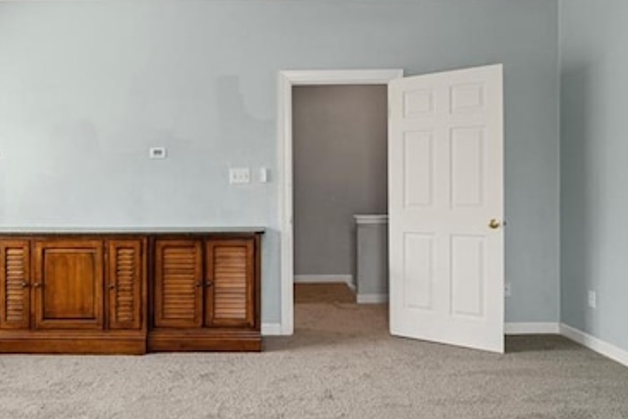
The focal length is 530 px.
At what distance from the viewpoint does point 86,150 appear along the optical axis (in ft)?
13.7

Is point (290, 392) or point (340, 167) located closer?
point (290, 392)

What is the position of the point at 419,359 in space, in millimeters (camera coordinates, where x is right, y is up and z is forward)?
(704, -1021, 3730)

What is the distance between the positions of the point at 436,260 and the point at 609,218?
1.18m

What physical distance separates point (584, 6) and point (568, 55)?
1.23ft

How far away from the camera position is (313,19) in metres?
4.28

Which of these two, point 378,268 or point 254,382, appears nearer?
point 254,382

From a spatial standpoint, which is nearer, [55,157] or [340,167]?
[55,157]

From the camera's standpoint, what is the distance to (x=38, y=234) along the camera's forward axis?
11.9ft

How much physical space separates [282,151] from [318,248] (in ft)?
9.34

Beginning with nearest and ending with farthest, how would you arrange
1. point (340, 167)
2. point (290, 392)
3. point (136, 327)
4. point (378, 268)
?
point (290, 392)
point (136, 327)
point (378, 268)
point (340, 167)

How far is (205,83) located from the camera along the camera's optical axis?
4233mm

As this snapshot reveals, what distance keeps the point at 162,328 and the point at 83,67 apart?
219 centimetres

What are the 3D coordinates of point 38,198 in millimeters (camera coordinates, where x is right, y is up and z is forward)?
(-2262, 92, 4149)

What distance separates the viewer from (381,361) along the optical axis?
12.0 feet

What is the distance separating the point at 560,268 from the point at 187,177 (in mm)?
3094

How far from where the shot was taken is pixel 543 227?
4.46 m

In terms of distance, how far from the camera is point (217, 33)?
4.22 metres

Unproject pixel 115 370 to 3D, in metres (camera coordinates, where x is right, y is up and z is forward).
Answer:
(-1.29, -1.04, 3.37)

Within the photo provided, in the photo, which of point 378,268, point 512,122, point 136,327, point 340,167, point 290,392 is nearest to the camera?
point 290,392

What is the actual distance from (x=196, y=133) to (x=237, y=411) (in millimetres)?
2298

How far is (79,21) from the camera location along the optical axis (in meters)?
4.12

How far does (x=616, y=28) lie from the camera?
371cm
